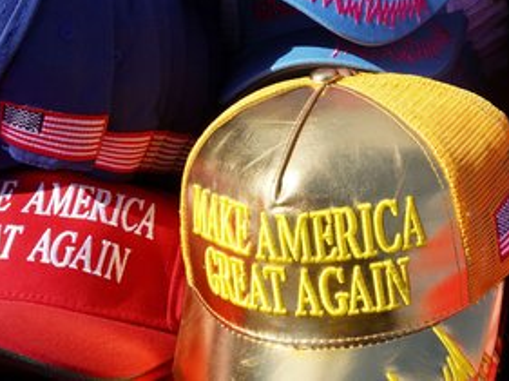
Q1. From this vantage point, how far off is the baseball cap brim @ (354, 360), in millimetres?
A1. 930 mm

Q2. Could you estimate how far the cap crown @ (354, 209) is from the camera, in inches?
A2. 36.7 in

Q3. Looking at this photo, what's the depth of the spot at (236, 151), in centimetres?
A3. 96.2 cm

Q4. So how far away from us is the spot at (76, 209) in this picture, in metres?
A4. 1.014 m

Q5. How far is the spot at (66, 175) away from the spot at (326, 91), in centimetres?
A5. 17.6 cm

